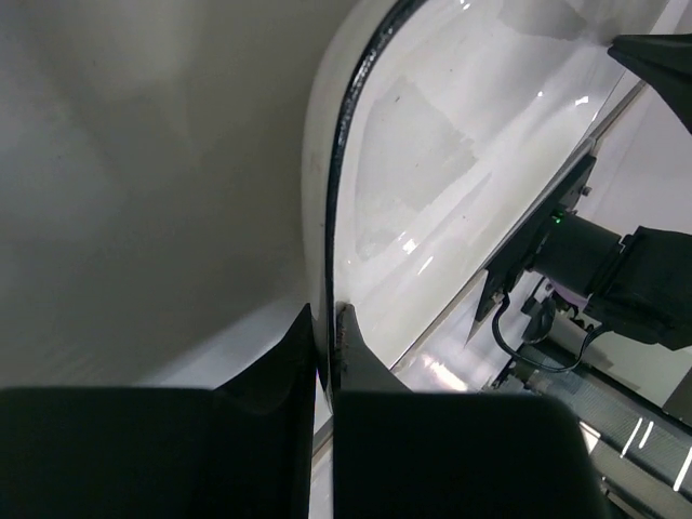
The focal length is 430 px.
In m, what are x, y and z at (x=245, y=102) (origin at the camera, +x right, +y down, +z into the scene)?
(-0.023, -0.038, 0.099)

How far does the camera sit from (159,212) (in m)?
0.097

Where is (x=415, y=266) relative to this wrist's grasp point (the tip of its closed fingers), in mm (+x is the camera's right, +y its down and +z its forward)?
(42, -15, 72)

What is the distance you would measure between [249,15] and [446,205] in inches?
5.57

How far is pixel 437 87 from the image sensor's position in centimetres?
14.5

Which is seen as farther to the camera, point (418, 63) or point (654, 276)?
point (654, 276)

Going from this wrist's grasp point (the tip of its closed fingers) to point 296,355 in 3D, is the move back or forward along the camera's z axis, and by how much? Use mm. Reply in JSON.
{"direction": "back", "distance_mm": 52}

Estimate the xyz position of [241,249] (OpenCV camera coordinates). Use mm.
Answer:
(-30, -4, 123)

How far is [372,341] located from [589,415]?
4.783 metres

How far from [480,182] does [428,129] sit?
0.084 m

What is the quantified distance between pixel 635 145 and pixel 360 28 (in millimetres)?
618

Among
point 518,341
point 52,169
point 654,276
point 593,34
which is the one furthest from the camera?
point 518,341

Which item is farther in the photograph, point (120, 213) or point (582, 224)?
point (582, 224)

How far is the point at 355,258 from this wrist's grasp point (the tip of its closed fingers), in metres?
0.027

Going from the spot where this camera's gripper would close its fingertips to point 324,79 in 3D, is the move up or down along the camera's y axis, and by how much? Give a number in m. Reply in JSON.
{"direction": "up", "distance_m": 0.064}

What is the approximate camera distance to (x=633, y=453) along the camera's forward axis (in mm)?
4047

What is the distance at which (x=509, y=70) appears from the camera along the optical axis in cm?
18.2

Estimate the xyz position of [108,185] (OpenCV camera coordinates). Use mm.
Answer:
(-48, -16, 85)

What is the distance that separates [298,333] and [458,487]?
0.085 metres

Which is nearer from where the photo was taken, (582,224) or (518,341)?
(582,224)

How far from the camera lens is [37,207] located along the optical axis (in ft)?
0.253

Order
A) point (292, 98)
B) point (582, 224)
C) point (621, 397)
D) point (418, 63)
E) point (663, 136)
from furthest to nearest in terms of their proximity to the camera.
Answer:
point (621, 397) → point (663, 136) → point (582, 224) → point (418, 63) → point (292, 98)

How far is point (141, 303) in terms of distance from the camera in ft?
0.347

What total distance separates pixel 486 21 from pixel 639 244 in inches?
11.29

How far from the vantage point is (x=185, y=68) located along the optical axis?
85 mm

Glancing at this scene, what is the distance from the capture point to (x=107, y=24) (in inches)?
2.80

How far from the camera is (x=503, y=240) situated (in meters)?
0.332
